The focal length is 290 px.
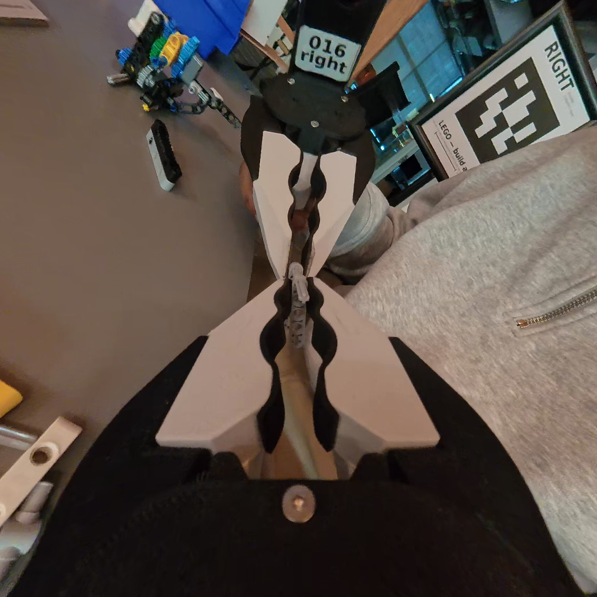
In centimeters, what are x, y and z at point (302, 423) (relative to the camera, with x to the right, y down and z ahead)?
(0.3, 8.5, 19.0)

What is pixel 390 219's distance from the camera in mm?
381

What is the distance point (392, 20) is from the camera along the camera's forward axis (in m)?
2.194

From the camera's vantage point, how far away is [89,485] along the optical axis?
0.182ft

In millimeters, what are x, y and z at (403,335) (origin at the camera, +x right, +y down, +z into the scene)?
(90, 33, 242)

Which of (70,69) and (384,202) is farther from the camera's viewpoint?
(384,202)

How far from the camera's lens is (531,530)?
48mm

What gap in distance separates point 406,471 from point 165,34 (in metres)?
0.309

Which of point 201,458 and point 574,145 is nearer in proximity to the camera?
point 201,458

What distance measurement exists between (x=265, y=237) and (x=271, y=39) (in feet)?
11.628

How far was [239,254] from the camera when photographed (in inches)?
9.18

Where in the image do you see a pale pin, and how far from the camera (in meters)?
(302, 292), 0.133 meters

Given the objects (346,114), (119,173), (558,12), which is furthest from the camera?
(558,12)

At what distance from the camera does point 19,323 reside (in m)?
0.105

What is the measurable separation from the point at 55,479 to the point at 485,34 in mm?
5971

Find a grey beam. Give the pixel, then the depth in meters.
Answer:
(296,320), 0.143 meters

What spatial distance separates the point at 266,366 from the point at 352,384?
25mm

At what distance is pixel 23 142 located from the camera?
0.143 metres

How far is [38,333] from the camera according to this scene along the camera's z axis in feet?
0.351
